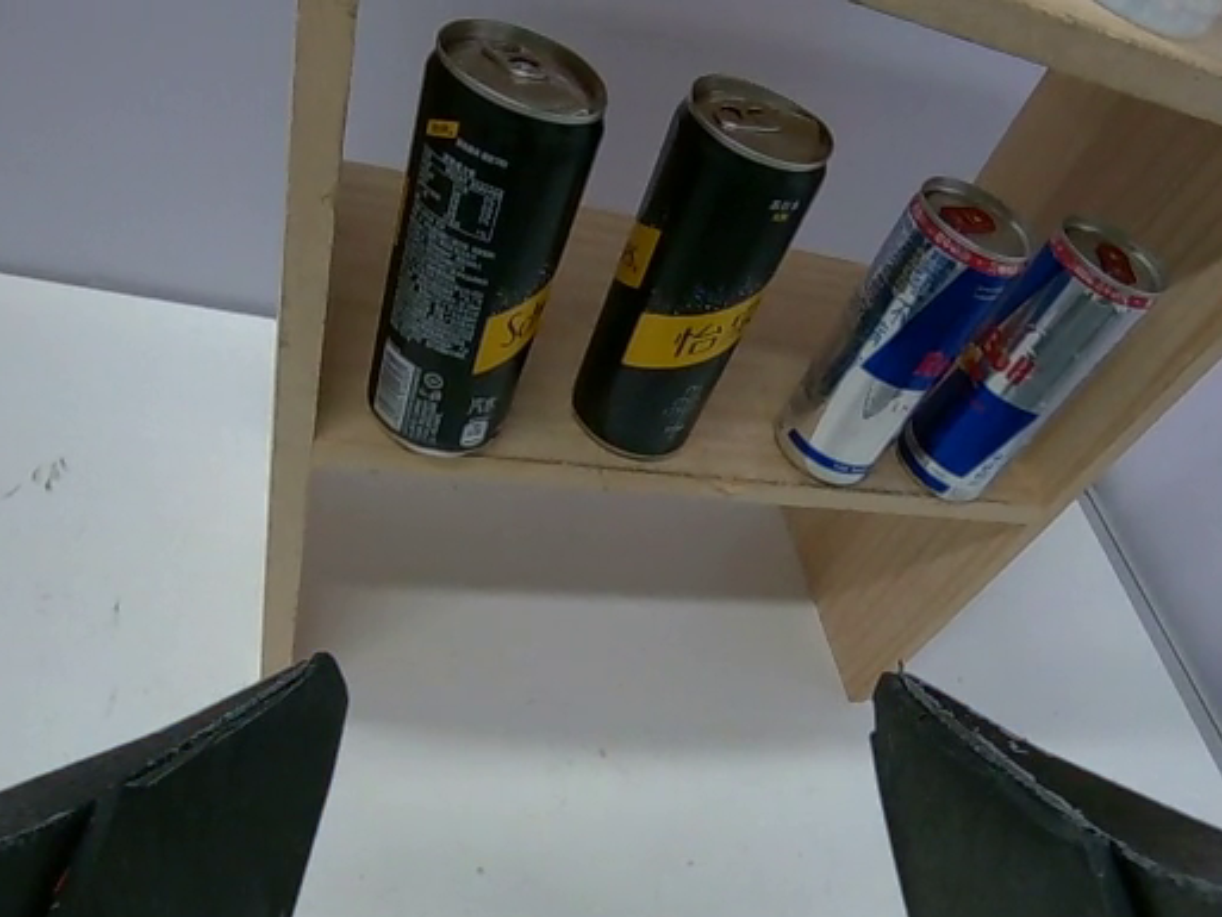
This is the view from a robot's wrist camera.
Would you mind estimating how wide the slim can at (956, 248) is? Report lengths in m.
I'd say 0.048 meters.

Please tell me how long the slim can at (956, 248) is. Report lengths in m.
It comes to about 0.139 meters.

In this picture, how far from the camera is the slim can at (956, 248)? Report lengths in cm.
Somewhere near 35.0 centimeters.

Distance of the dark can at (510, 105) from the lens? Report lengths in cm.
Around 26.7 centimeters.

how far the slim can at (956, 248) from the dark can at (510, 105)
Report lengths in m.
Approximately 0.177 meters.

